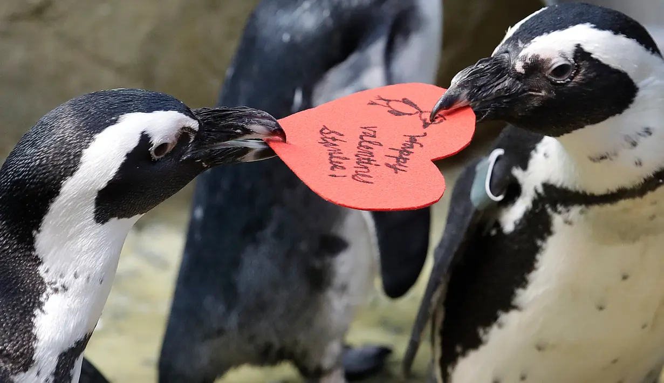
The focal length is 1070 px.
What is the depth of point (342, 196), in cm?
58.3
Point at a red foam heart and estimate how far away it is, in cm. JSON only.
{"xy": [375, 146], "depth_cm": 62.6}
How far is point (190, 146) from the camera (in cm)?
62.9
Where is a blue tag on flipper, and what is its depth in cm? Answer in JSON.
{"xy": [484, 183], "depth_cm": 78.3}
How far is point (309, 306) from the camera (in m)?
0.94
